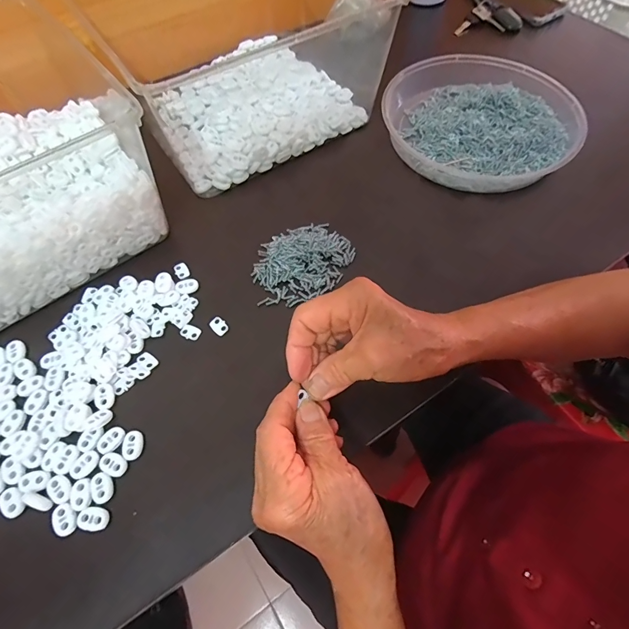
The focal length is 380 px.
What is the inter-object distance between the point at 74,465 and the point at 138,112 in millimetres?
282

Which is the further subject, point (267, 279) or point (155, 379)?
point (267, 279)

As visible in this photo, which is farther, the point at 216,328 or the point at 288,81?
the point at 288,81

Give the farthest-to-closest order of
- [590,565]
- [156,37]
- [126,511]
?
[156,37] > [126,511] > [590,565]

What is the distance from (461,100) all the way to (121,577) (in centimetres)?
63.2

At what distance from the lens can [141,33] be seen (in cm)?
52.9

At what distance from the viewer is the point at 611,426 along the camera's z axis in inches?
23.63

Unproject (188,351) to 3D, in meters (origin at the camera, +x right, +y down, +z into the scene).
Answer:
(-0.116, 0.034, 0.345)

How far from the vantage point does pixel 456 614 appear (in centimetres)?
28.0

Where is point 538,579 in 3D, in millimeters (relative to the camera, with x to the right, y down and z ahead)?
(143, 169, 239)

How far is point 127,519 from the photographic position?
0.280 meters

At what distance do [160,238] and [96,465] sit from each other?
23.2cm

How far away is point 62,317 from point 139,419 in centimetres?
14.0

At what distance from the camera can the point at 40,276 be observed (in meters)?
0.342

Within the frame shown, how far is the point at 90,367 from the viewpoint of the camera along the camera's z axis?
0.330 metres

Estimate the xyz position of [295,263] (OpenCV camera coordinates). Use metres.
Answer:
(-0.019, -0.051, 0.382)

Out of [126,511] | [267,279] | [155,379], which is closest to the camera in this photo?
[126,511]

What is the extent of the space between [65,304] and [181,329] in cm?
12.5

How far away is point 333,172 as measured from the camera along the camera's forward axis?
1.517 ft

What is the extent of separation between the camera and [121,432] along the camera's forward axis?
1.015 ft

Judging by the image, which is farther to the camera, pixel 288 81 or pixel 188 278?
pixel 288 81

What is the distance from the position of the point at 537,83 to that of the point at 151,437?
1.993 ft

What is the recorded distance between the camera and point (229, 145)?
0.439 meters
